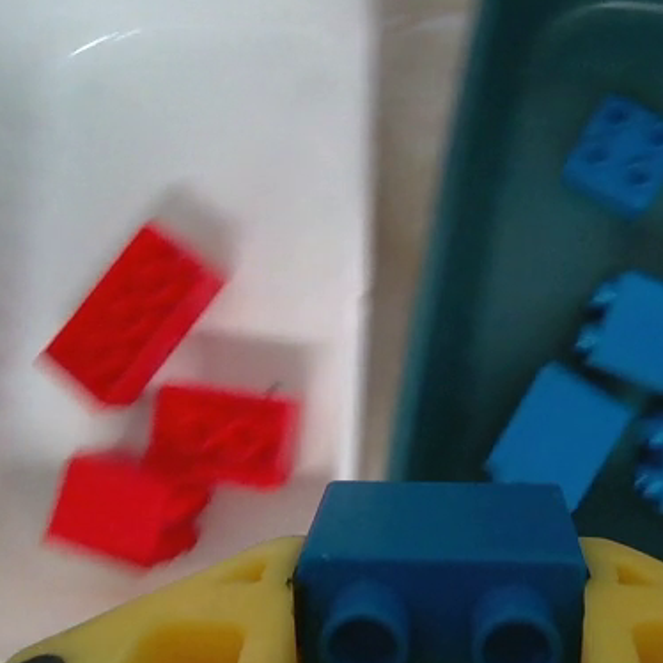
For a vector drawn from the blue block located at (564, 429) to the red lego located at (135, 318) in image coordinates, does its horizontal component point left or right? Left
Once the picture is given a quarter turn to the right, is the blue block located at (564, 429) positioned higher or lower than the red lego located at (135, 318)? Lower
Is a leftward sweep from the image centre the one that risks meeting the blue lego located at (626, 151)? No
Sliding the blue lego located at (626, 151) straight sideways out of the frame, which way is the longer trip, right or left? Left
